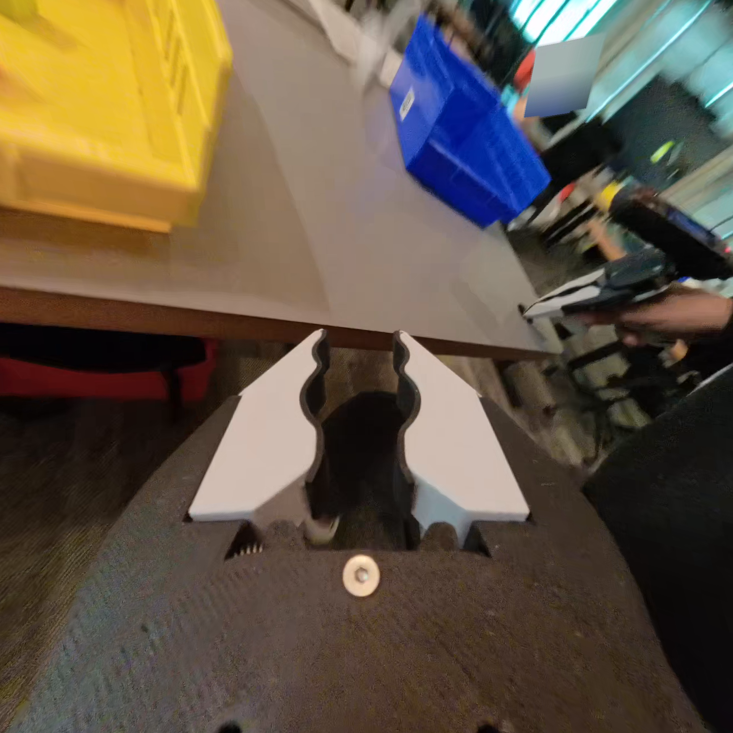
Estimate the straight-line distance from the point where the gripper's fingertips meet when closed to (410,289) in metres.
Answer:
0.206

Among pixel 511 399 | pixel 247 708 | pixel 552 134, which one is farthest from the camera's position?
pixel 552 134

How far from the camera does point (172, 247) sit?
0.204 meters

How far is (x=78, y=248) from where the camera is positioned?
0.172 meters

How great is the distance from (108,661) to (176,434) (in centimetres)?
90.2

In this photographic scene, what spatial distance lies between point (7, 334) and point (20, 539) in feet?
1.315

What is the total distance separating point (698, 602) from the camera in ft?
0.699

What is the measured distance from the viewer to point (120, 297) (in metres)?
0.173

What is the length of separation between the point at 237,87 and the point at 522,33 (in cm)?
262.0

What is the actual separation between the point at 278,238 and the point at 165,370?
0.488 meters

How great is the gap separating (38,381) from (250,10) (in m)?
0.700

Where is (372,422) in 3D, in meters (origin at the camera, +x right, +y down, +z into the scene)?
(0.017, 0.161, 0.884)

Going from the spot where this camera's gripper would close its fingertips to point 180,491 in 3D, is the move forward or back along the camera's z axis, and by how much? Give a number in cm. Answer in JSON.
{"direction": "back", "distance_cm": 8.6}

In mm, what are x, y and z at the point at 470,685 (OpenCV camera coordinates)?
(13, 41, 40)

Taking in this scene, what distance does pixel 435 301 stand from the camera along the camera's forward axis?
0.359 meters

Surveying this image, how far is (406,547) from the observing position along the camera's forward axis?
0.557 metres

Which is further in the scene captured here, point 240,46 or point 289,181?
point 240,46

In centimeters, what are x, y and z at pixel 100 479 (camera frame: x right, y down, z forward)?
(-59.5, 25.2, 68.8)

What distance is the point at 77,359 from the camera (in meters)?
0.553

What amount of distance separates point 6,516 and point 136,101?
79.9 cm

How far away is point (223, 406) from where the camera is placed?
0.090 metres

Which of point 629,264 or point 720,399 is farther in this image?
point 629,264

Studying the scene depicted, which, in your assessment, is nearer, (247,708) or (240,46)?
(247,708)

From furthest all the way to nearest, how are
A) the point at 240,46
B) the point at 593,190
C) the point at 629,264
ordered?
the point at 593,190 > the point at 240,46 > the point at 629,264

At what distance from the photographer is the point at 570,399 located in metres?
2.215

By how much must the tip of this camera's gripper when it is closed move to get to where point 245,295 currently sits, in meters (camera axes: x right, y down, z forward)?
(-0.087, -0.036, 0.067)

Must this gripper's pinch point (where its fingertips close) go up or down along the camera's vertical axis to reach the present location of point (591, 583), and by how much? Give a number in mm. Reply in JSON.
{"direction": "down", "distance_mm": 52}
